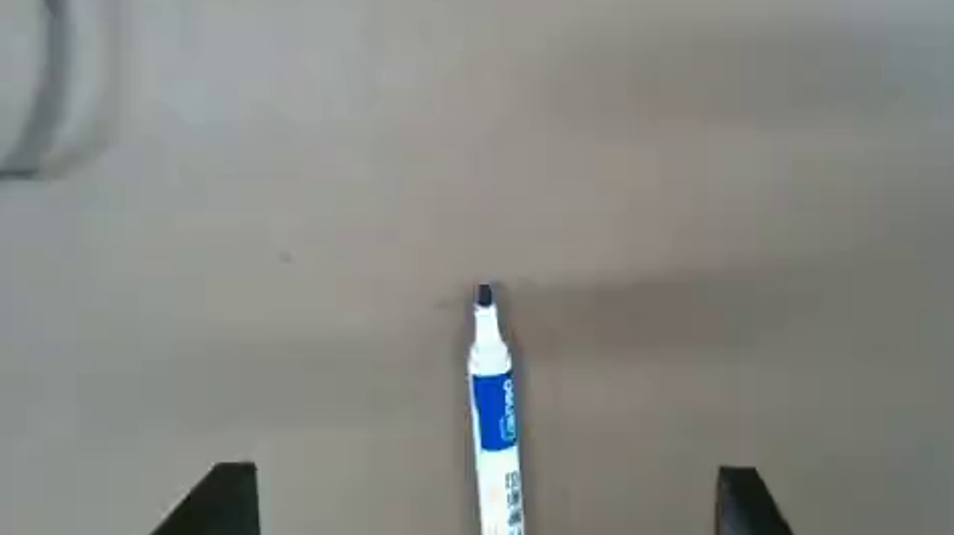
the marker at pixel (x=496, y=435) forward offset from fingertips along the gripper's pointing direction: 11.3 cm
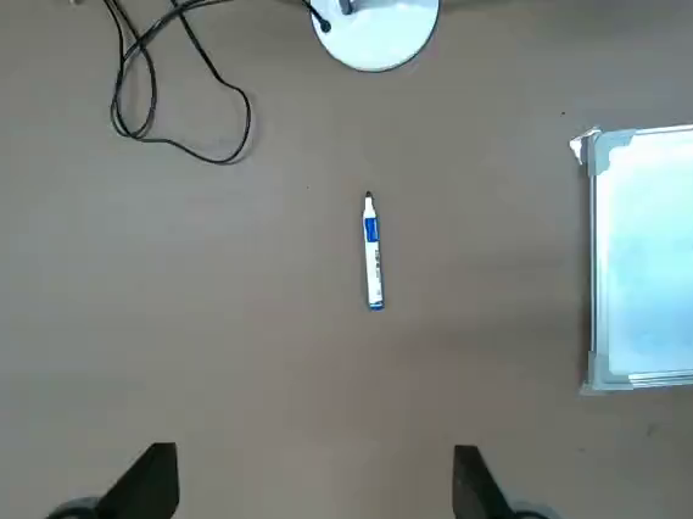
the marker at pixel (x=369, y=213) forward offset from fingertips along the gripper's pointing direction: 40.1 cm
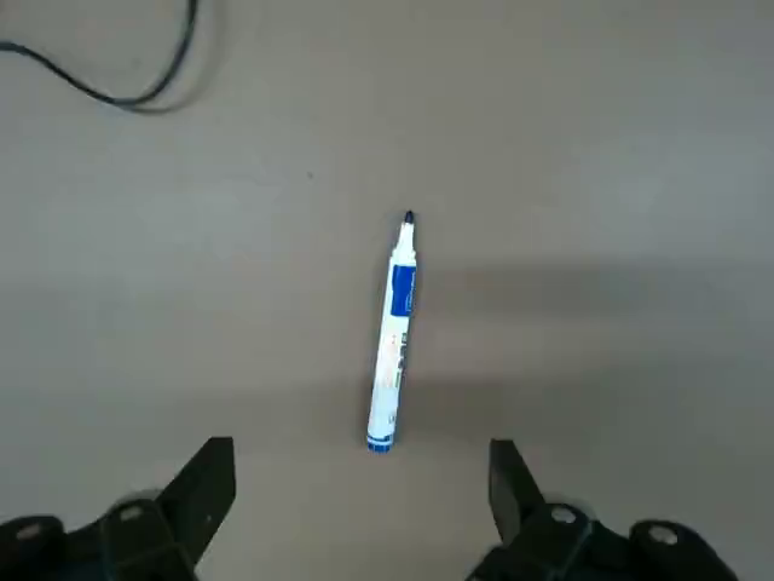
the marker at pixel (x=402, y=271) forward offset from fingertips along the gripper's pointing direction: 10.9 cm
